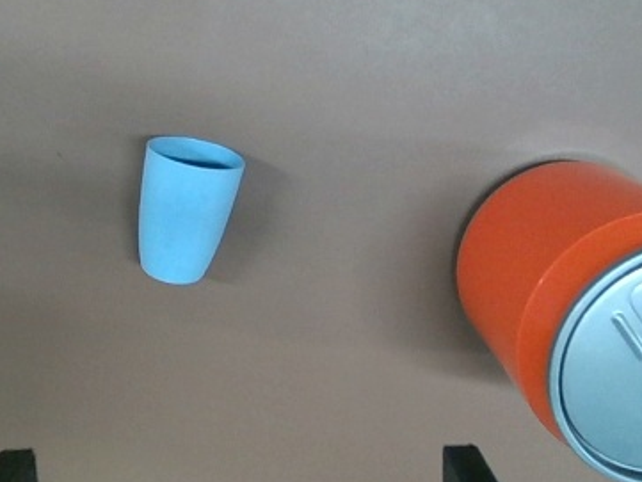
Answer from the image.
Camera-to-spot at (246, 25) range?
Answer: It's 546 mm away.
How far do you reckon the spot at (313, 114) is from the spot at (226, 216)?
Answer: Straight line: 112 mm.
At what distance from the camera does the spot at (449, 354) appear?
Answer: The camera is 642 mm from the spot at (449, 354).
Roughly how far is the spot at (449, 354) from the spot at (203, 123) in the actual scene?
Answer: 304 mm
